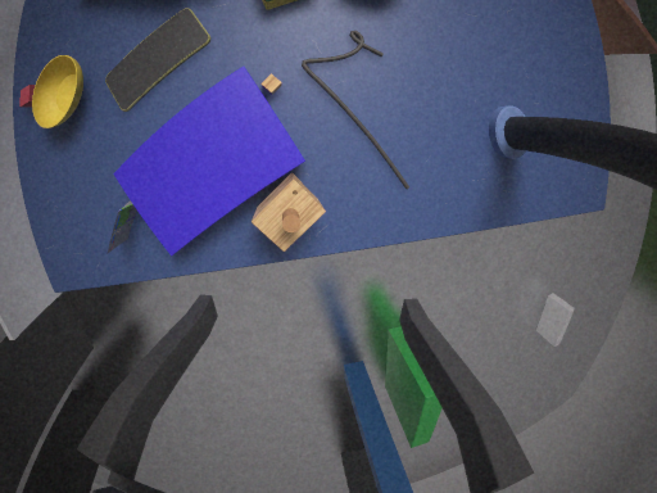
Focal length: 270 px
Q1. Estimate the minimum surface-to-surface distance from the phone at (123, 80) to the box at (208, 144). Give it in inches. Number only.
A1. 2.6

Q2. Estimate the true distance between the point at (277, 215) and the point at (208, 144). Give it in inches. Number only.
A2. 4.7

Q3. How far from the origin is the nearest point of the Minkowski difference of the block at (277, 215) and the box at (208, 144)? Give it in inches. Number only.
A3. 0.2

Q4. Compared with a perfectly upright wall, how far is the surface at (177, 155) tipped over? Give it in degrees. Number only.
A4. 90

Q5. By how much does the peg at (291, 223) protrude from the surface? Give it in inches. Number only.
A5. 1.1

